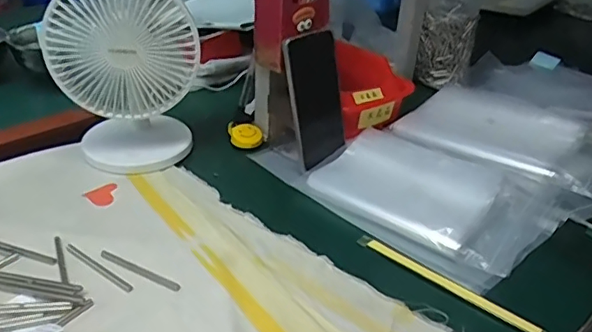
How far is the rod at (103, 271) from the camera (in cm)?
52.2
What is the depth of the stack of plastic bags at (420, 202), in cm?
63.2
